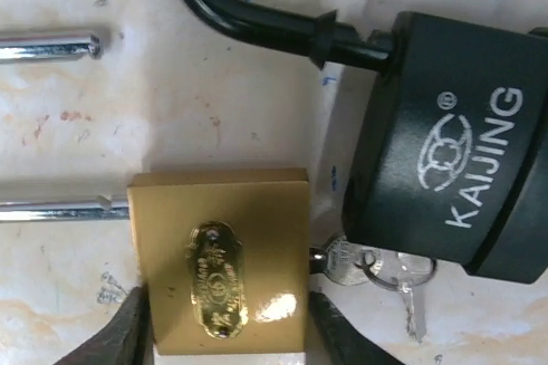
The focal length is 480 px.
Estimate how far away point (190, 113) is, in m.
0.123
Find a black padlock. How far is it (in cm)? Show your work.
Location: (497, 151)
Endpoints: (403, 251), (447, 19)
Size in the image = sqrt((447 - 403)^2 + (251 - 19)^2) = 236 px
True size ≈ 5.1 cm
Depth = focal length * true size / size in the image = 480 * 5.1 / 236 = 10.4 cm
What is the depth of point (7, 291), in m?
0.149
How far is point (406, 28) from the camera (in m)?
0.098
